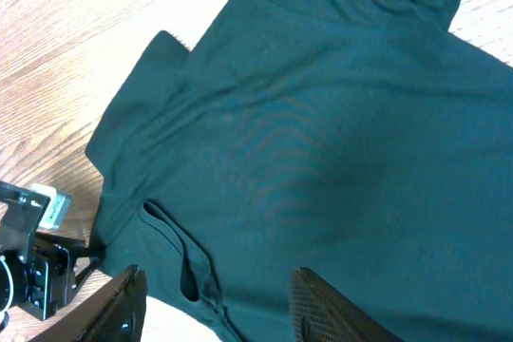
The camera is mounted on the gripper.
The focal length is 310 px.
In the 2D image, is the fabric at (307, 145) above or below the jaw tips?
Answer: above
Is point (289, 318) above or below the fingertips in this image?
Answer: below
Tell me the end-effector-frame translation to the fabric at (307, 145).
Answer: right: 9.2 cm / down: 3.8 cm / forward: 22.8 cm
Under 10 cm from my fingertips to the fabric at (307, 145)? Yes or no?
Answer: no
